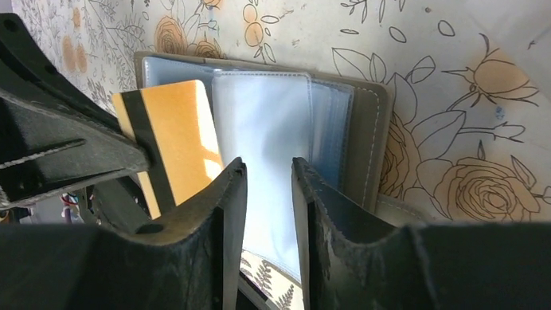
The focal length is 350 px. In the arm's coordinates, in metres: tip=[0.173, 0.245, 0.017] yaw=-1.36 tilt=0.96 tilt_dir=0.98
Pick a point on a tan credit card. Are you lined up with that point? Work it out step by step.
Tan credit card: pixel (163, 114)
Spot straight below the gripper: (276, 162)
Error right in the image ~ -0.059 m
Error up in the image ~ 0.016 m
Image right, in the arm's axes = (cos(yaw), sin(yaw)) = (cos(-1.36), sin(-1.36)) = (0.209, -0.978)
Image up, in the arm's axes = (-sin(yaw), cos(yaw)) = (0.978, 0.209)
Move = error right * image right + error up * image up = -0.059 * (0.209, -0.978) + 0.016 * (0.978, 0.209) = (0.003, 0.061) m
New position = tip + move = (0.173, 0.245) + (0.003, 0.061) = (0.176, 0.306) m
Length of the move = sqrt(0.003**2 + 0.061**2) = 0.061 m
Lined up (within 0.02 m)? 0.061 >= 0.02, so no
